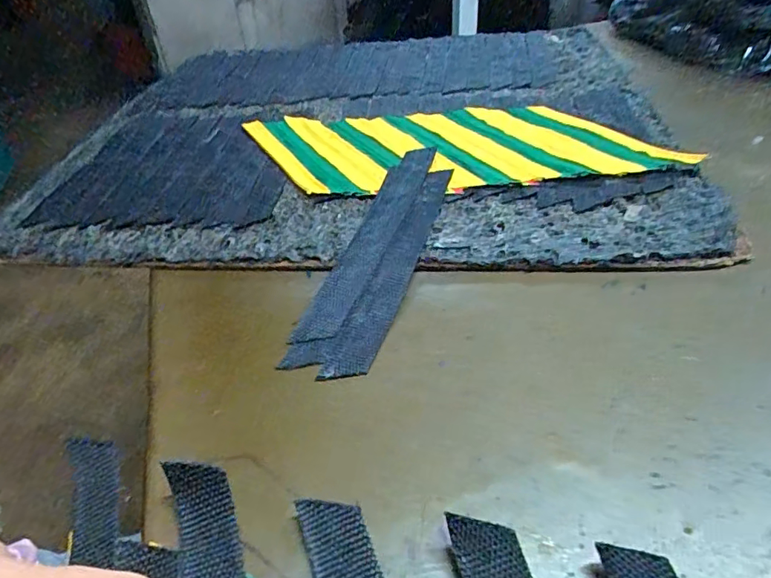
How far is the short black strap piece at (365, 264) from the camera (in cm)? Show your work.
Edge pixels: (434, 153), (317, 380)
Physical size ≈ 17.9 cm
Size in the image = √((434 − 317)² + (380 − 153)²) = 255 px
Focal length ≈ 520 px
Depth = focal length × physical size / size in the image = 520 × 17.9 / 255 = 36.5 cm
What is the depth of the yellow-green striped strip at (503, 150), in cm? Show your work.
Edge pixels: (288, 176), (706, 156)
Physical size ≈ 37.3 cm
Size in the image = √((706 − 288)² + (176 − 156)²) = 418 px
Depth = focal length × physical size / size in the image = 520 × 37.3 / 418 = 46.4 cm
